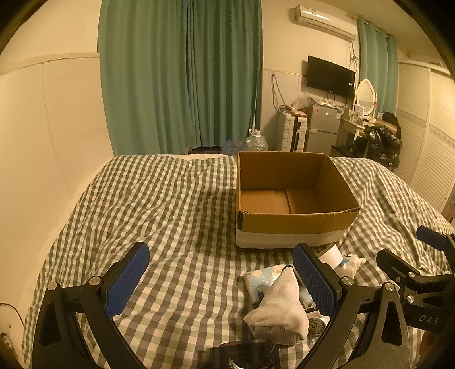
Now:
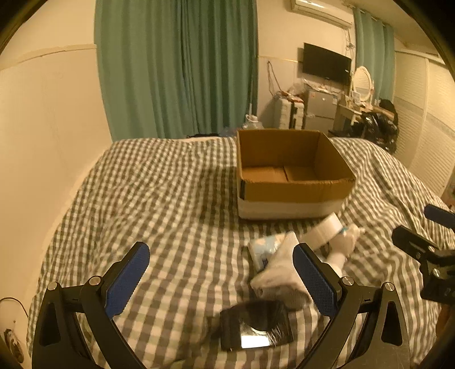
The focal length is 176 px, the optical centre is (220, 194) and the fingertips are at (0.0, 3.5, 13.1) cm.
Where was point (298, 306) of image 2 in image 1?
[290, 343]
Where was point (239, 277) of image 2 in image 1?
[233, 310]
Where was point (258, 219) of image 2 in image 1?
[255, 248]
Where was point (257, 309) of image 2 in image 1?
[246, 353]
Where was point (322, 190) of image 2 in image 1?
[323, 221]
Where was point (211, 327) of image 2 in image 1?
[201, 361]
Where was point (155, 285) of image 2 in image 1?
[147, 318]
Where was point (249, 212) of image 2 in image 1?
[246, 242]
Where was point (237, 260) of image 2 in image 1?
[232, 292]
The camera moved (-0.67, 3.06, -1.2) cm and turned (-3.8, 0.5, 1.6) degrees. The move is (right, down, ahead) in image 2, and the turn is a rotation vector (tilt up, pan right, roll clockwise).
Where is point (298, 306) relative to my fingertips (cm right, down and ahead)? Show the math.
Same point in image 1: (290, 343)
Lens distortion: too large to triangulate
Estimated depth: about 16.7 cm
Right of the camera: about 9.6 cm
Down from the camera: about 13.7 cm
Offset = (right, down, depth) - fingertips = (9.6, 13.7, 16.7) - (0.0, 3.5, 13.1) = (9.6, 10.2, 3.6) cm
Would the fingertips close on that exact spot? no
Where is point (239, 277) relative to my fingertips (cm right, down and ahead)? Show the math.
Same point in image 1: (233, 310)
Lens distortion: too large to triangulate
Estimated depth: about 23.9 cm
Right of the camera: about 2.9 cm
Down from the camera: about 12.3 cm
Offset = (right, down, depth) - fingertips = (2.9, 12.3, 23.9) - (0.0, 3.5, 13.1) = (2.9, 8.8, 10.8) cm
Would the fingertips close on that exact spot? no
